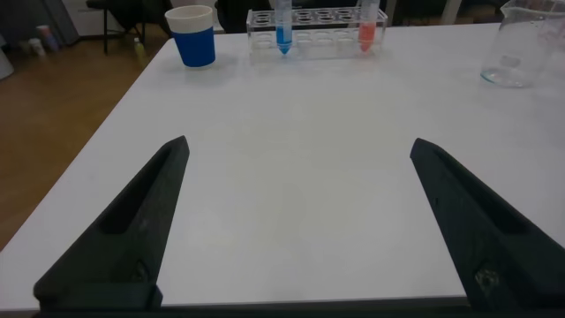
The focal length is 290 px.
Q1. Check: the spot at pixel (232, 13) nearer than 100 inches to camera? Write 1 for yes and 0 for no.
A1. 1

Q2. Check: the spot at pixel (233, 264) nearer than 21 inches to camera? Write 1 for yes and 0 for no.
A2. 1

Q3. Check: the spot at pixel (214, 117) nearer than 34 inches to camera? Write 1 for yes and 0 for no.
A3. 1

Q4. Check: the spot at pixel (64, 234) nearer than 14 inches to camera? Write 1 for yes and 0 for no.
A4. 1

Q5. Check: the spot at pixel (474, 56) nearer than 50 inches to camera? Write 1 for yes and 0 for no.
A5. 1

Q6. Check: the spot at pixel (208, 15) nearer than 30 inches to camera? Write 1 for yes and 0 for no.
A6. 1

